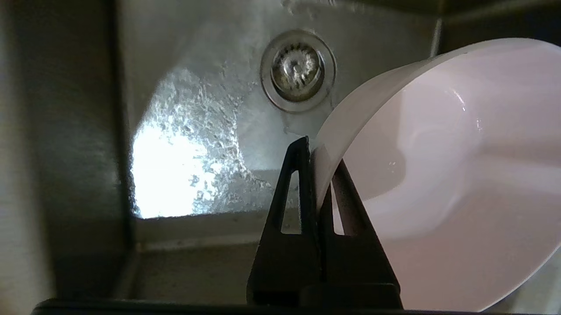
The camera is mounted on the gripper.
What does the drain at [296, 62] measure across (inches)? Looks like 4.6 in.
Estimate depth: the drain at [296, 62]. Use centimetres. Roughly 42.3 cm.
